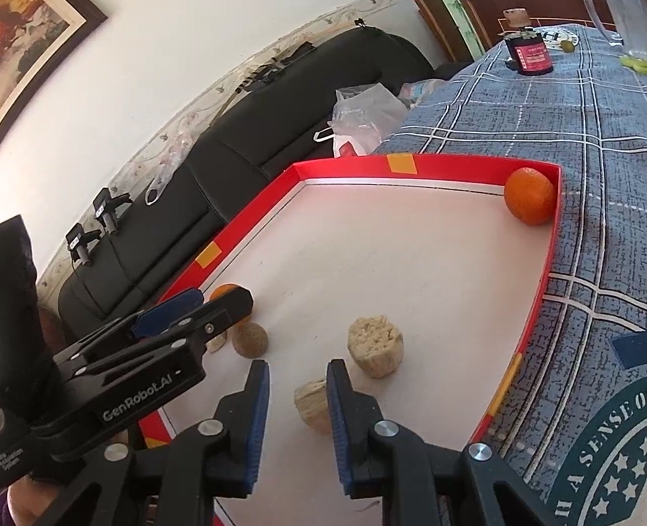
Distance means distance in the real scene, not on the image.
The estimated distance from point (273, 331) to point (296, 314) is 1.9 cm.
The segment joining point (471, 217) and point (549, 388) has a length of 11.7 cm.
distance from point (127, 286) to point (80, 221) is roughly 42.3 cm
